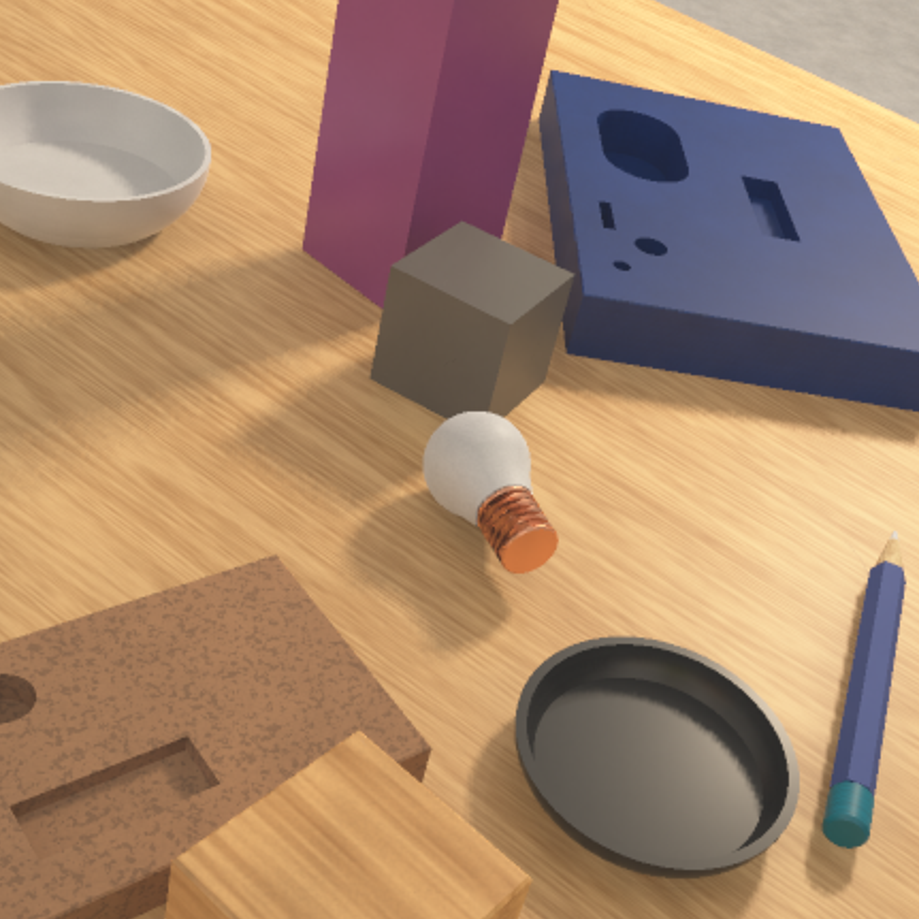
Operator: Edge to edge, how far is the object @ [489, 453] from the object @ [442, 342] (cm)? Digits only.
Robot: 1.8
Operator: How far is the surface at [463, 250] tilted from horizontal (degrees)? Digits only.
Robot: 0
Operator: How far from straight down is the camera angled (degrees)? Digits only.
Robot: 53
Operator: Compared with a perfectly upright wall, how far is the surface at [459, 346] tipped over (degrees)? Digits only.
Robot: 0
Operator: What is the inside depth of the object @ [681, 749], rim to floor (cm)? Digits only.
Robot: 0.8
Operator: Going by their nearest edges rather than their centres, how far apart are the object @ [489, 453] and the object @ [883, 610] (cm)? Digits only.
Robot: 8.4
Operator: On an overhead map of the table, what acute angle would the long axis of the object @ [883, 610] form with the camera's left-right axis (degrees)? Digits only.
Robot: 69
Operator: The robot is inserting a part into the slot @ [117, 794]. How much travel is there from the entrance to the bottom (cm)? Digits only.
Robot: 0.4
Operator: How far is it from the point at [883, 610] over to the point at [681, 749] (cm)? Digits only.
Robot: 8.2
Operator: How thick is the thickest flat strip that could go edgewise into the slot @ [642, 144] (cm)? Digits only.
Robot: 3.6
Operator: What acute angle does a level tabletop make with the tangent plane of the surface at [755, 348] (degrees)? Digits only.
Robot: 90
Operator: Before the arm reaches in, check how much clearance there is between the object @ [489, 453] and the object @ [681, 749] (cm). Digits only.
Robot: 2.9
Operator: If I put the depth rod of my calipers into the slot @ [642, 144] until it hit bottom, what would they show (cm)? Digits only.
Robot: 2.0
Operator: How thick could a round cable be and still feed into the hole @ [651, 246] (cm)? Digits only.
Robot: 1.2
